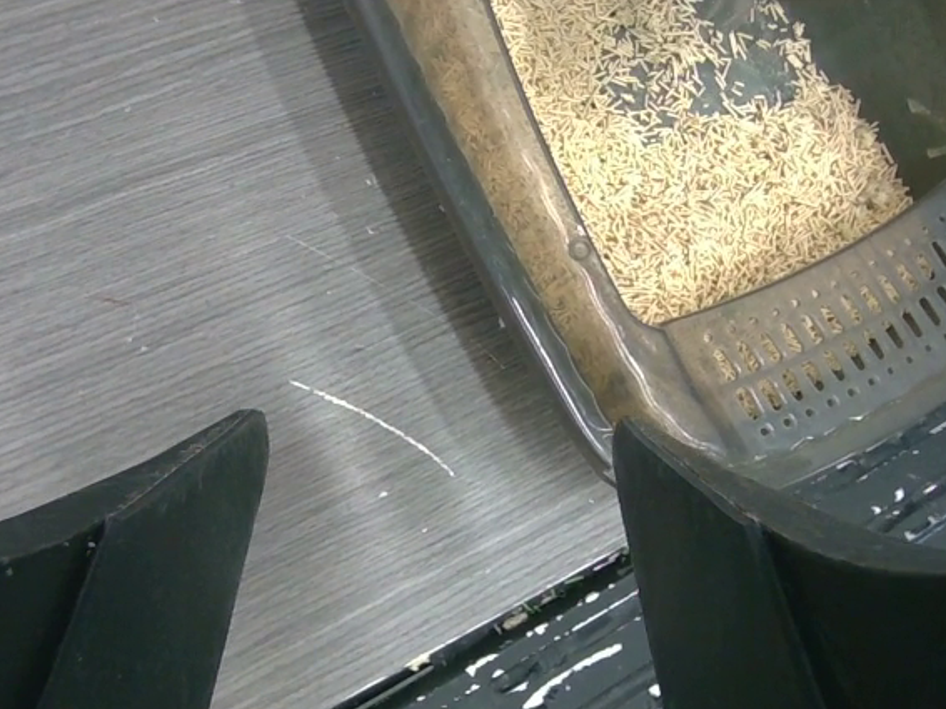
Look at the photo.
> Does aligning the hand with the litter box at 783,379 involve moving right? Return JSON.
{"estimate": true}
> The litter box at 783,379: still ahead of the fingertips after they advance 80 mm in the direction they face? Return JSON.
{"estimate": false}
